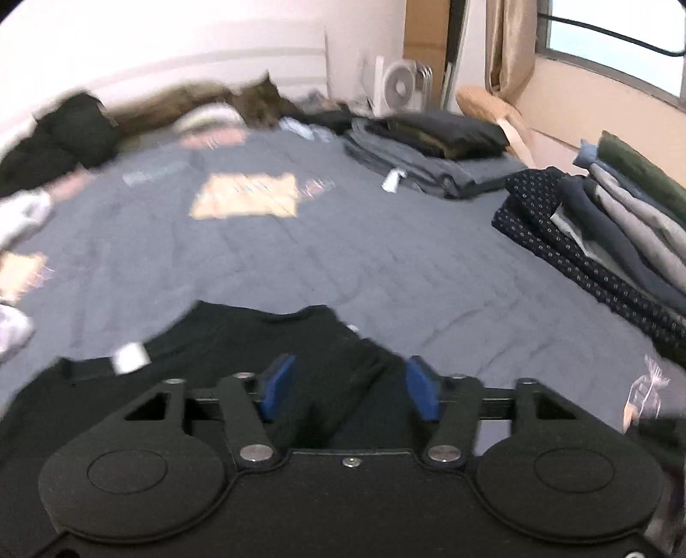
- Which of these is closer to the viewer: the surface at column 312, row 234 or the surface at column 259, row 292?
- the surface at column 259, row 292
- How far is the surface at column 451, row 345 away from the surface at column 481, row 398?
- 0.217 m
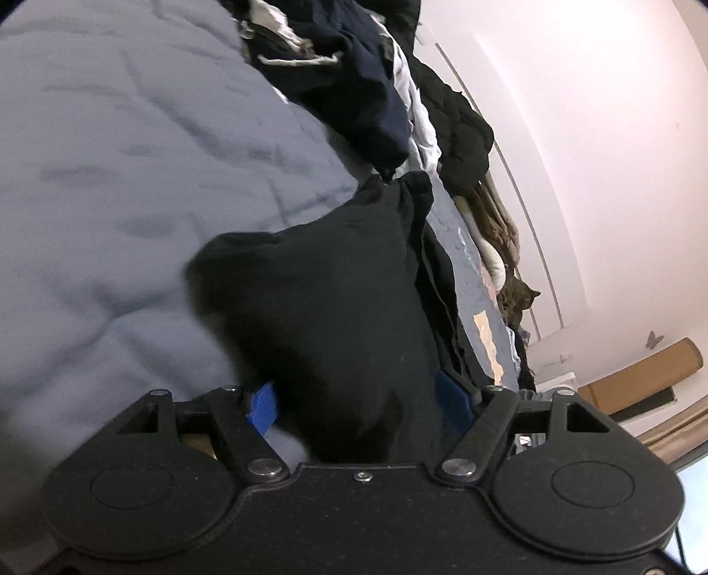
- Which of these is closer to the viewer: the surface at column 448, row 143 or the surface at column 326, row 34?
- the surface at column 326, row 34
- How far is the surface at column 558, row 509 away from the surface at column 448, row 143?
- 1.264 m
